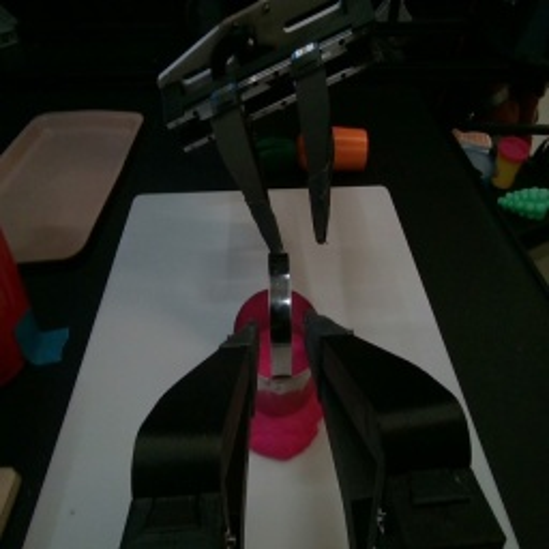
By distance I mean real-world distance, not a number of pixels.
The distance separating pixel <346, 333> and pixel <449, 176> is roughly 305 mm.
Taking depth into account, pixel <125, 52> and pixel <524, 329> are 611 mm apart.
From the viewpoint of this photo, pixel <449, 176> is 356 mm away.
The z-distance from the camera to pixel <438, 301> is 264 mm.
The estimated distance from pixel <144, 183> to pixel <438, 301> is 300 mm.
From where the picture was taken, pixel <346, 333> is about 116 mm away.
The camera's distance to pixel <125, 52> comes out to 550 mm.
